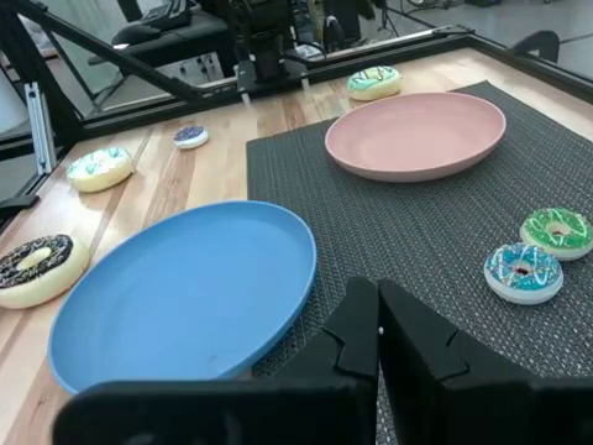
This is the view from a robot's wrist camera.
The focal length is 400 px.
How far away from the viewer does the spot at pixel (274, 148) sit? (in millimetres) Its depth is about 533 millimetres.
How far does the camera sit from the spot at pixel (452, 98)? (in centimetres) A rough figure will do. Maybe 48 centimetres.
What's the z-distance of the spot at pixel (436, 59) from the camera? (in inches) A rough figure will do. Around 28 inches.
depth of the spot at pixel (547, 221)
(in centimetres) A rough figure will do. Its depth is about 28 centimetres.
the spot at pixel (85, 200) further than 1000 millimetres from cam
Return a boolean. false
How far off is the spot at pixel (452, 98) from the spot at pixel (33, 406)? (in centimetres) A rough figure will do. Estimated: 50 centimetres.
